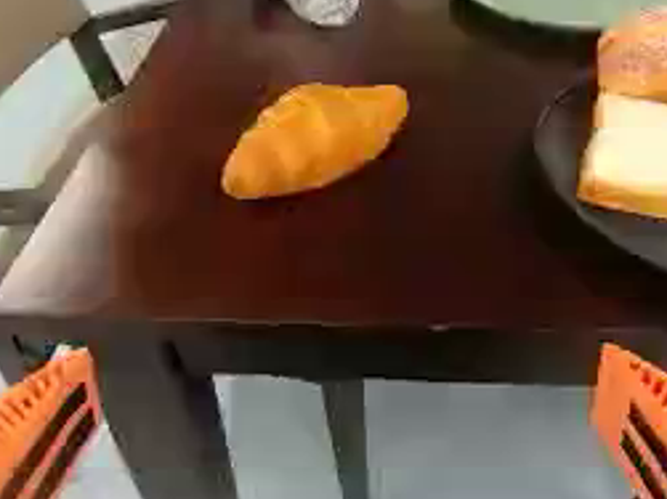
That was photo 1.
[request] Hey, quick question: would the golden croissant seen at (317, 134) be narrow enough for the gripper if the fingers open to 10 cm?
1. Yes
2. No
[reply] 1
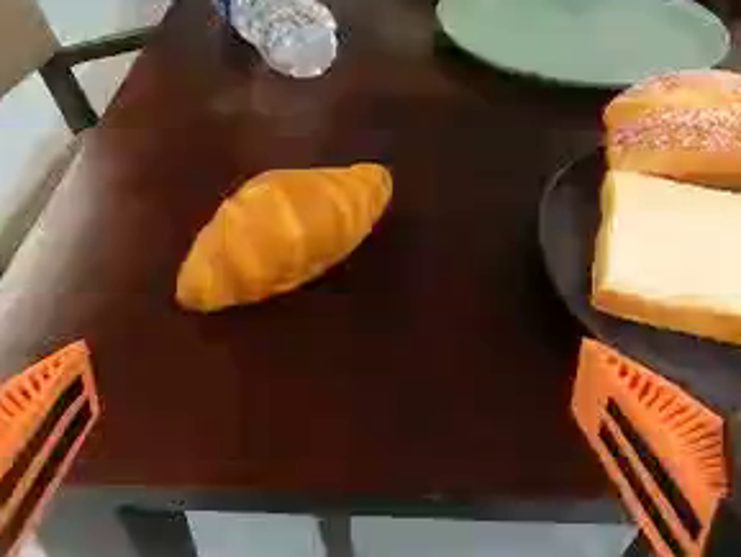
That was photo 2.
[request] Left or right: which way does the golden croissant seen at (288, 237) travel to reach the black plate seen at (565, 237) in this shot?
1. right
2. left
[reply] 1
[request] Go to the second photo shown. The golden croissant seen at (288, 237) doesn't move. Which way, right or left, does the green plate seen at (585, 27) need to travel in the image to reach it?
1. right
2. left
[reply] 2
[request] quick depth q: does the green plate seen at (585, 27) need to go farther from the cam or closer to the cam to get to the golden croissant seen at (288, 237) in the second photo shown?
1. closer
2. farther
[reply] 1
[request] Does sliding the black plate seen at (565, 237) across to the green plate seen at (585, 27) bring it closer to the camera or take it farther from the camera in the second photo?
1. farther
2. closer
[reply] 1
